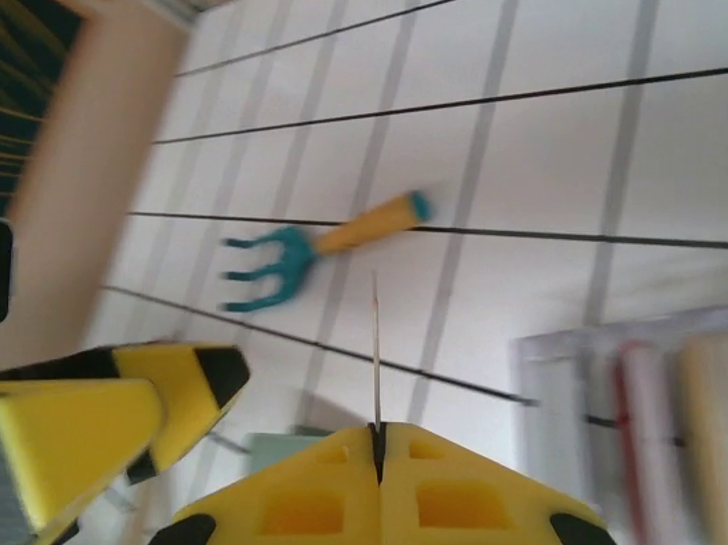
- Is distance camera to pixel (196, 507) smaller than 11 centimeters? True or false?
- True
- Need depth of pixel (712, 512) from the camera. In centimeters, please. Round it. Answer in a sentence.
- The photo places pixel (712, 512) at a depth of 18 centimeters.
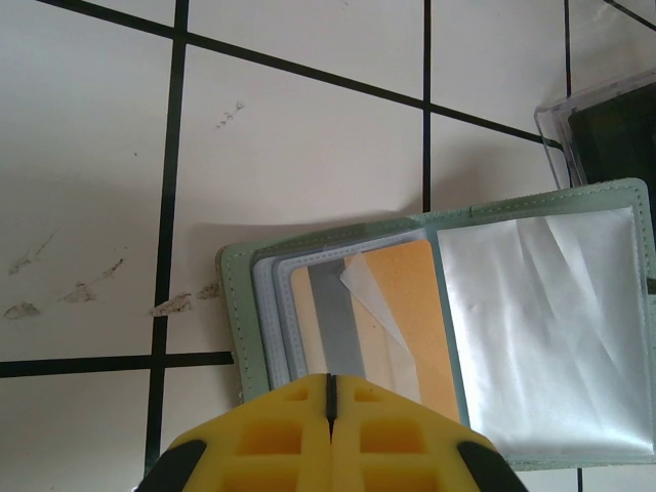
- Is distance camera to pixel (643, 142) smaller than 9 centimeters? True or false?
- False
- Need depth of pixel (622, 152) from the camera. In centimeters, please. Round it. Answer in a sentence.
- The photo places pixel (622, 152) at a depth of 21 centimeters.
